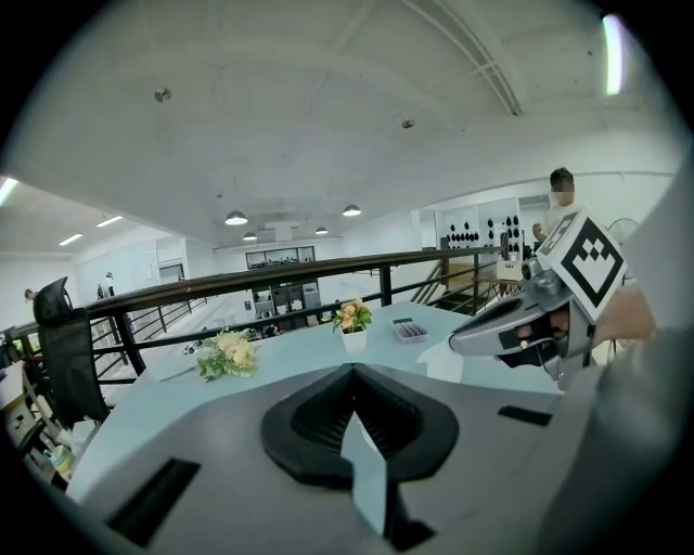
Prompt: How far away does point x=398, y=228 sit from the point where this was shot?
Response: About 4.58 m

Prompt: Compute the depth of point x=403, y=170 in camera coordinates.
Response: About 3.47 m

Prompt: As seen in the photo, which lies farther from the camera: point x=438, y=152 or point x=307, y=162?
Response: Point x=307, y=162

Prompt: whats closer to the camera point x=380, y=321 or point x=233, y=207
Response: Point x=380, y=321

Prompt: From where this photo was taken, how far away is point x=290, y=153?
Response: About 2.82 m

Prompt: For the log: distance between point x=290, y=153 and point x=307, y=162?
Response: About 0.50 m

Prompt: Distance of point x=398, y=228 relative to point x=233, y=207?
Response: About 5.04 m

